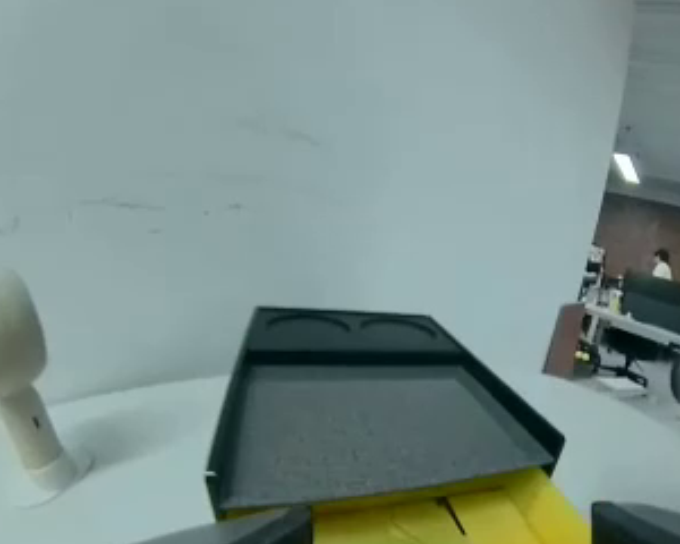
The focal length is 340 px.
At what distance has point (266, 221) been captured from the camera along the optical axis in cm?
42.2

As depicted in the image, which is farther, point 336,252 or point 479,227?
point 479,227

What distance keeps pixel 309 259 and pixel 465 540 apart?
370 mm

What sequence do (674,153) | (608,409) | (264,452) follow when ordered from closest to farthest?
(264,452) < (608,409) < (674,153)

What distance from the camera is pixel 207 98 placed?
35.5 centimetres

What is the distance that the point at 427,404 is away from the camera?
24.2 cm

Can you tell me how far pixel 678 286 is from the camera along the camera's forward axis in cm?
213.2

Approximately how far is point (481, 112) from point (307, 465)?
0.669 metres

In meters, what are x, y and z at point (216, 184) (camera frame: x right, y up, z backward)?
(-0.132, 0.093, -0.381)

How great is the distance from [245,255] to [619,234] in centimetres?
536.0

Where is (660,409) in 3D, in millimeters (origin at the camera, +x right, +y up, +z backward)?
(2982, -1234, -2120)

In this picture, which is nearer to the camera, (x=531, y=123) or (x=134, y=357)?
(x=134, y=357)

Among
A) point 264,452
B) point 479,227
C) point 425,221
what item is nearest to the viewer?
point 264,452

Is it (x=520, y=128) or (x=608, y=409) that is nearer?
(x=608, y=409)

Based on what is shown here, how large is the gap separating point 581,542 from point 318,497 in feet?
0.508

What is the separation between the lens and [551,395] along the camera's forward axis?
0.379 meters

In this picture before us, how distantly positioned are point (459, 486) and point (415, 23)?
59.6cm

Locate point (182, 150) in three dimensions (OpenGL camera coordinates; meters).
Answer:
(-0.160, 0.122, -0.354)

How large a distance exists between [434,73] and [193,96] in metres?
0.367

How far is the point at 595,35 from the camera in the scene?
88.0 centimetres

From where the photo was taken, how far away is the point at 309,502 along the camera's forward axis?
0.152 meters

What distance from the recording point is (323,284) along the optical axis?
48.5 centimetres

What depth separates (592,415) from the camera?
322mm
